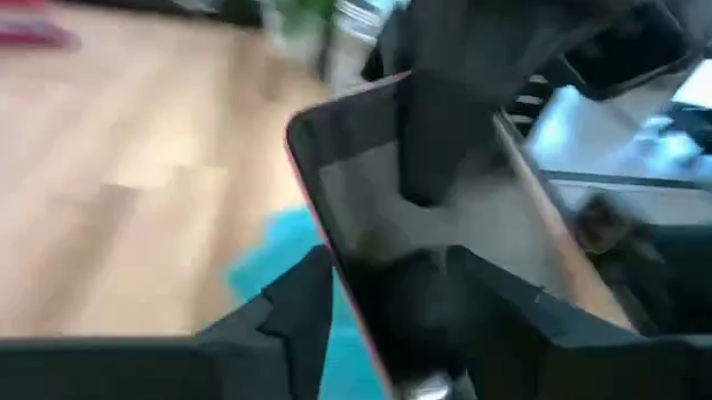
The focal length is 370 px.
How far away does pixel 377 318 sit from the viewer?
0.10 metres

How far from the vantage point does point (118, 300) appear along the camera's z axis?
8.88 inches

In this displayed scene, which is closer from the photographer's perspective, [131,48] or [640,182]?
[131,48]

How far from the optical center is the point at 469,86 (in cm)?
12.1

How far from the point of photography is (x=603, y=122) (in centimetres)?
240.1

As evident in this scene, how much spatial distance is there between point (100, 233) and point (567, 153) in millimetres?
2254

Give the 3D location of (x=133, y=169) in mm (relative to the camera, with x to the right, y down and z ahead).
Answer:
(-186, -25, 310)

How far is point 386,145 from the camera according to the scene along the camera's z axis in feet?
0.41

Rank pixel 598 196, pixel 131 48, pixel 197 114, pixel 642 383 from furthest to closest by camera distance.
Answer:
pixel 131 48, pixel 197 114, pixel 598 196, pixel 642 383

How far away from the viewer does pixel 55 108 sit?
0.35 m

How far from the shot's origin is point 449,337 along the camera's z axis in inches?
4.15

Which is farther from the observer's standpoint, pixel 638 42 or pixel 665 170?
pixel 665 170

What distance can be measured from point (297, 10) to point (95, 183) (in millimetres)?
281

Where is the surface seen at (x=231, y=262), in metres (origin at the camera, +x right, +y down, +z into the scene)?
(-0.086, 0.043, 0.258)

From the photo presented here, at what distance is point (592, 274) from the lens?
30.3cm

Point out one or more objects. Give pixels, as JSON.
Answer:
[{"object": "screen", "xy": [373, 198]}]

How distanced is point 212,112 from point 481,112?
332mm
